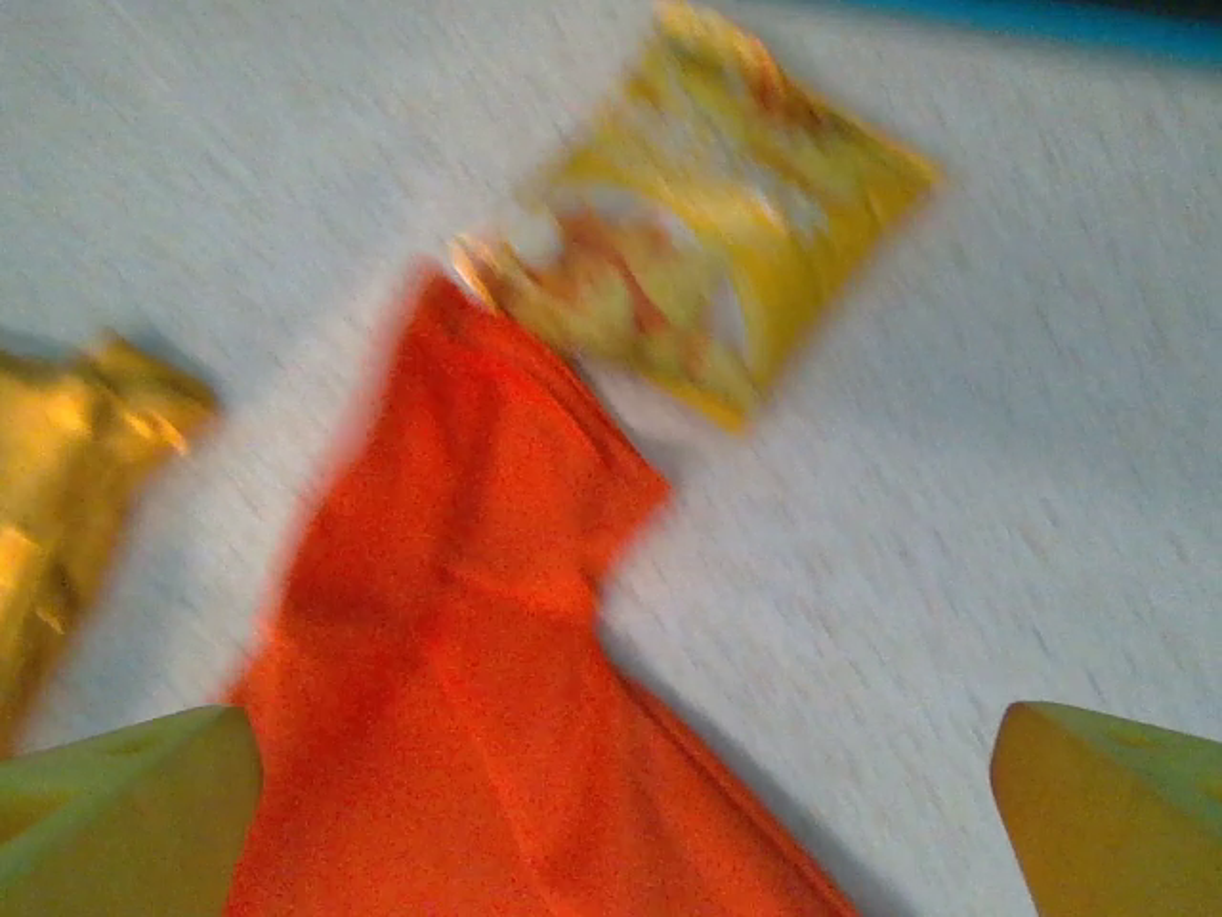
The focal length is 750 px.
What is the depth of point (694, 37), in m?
0.289
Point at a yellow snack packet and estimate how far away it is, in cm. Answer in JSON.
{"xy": [705, 241], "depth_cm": 26.4}
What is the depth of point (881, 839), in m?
0.230
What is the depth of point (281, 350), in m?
0.307
